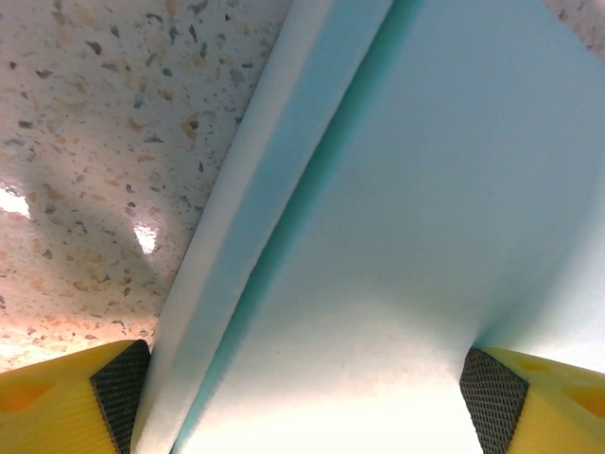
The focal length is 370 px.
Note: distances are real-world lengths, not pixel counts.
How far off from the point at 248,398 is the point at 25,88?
77mm

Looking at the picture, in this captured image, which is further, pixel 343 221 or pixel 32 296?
pixel 32 296

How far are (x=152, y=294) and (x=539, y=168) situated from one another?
99 millimetres

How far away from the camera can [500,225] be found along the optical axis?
78 millimetres

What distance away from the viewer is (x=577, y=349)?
10.2 centimetres

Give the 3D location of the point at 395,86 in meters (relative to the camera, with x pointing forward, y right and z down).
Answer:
(0.062, 0.016, -0.024)

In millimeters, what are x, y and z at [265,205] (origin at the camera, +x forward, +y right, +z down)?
(61, -6, -3)

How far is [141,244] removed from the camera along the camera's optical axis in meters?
0.093

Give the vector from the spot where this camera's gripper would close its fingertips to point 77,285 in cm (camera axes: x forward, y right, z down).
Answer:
(0.1, -5.9, -1.9)

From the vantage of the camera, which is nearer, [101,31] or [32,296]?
[101,31]

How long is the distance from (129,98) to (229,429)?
0.075 metres

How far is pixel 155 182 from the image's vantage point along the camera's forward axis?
0.087 m

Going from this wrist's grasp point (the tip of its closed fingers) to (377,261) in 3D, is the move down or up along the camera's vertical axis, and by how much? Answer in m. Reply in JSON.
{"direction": "up", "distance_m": 0.027}

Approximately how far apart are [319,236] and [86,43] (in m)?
0.058

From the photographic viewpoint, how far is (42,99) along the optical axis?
0.072m

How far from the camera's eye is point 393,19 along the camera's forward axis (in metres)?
0.056

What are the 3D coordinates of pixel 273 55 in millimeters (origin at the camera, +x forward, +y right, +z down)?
(76, -6, -36)

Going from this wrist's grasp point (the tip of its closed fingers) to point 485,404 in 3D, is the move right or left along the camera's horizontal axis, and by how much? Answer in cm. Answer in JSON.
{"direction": "right", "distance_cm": 4.1}

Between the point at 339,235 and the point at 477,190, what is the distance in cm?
3.0

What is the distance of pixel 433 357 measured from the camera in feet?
0.292

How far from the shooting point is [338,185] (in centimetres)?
6.6

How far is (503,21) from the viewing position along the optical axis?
61 millimetres

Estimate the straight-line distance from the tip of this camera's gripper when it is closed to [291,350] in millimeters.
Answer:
18
